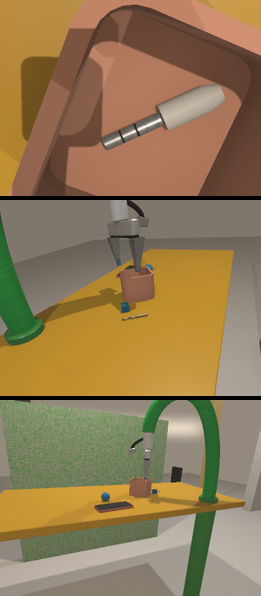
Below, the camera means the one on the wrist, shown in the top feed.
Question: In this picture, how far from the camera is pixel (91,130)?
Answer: About 21.0 cm.

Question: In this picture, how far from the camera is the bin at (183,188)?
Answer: About 21.7 cm.

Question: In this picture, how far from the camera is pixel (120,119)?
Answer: About 21.0 cm.

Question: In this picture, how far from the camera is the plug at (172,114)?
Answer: About 19.7 cm.

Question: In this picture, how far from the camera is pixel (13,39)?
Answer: About 20.4 cm.

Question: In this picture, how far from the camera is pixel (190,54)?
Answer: About 20.6 cm.

